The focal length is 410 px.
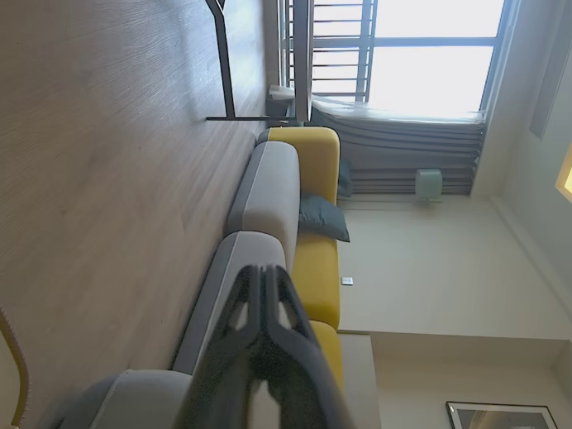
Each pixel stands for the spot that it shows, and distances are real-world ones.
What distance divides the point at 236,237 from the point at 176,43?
89.7cm

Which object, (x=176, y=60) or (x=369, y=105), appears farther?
(x=369, y=105)

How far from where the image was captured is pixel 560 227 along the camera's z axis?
10.443ft

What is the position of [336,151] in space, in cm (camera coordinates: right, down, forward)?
(38.2, -48.4, 313.2)

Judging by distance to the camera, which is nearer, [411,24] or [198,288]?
[198,288]

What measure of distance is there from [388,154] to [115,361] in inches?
135.16

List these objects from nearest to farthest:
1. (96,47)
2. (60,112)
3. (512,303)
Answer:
(60,112)
(96,47)
(512,303)

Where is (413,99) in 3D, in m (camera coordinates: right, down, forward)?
(1.245, -1.131, 4.028)

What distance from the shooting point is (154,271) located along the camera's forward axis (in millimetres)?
1251

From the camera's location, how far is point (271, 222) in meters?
2.096

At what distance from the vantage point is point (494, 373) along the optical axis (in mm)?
2787

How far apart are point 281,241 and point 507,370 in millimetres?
1961

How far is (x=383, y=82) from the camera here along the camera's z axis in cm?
395.2

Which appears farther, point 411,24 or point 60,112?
point 411,24

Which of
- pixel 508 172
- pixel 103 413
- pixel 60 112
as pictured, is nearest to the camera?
pixel 103 413

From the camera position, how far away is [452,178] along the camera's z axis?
4082mm

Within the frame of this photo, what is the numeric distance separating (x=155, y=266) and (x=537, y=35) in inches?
143.76

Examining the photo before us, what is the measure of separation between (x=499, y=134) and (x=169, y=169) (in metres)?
3.476

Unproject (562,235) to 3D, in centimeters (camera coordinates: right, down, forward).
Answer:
(214.2, 16.7, 315.5)

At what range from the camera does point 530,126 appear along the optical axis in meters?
3.672

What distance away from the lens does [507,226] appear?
379.0cm

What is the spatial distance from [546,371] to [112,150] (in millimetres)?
3161

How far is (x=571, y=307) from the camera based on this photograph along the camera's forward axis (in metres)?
2.868
